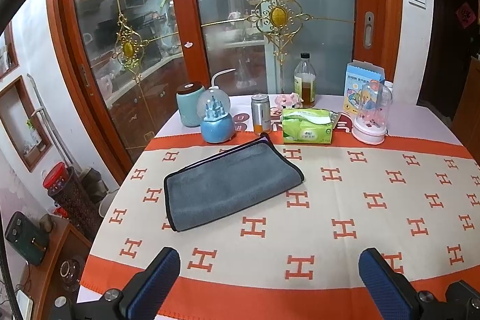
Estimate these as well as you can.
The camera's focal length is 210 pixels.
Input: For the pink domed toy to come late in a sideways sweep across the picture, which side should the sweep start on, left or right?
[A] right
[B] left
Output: B
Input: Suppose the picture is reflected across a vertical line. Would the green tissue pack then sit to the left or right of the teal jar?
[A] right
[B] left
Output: B
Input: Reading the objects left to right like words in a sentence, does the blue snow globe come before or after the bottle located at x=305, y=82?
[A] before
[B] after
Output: A
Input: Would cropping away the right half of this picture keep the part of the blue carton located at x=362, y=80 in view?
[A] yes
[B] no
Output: B
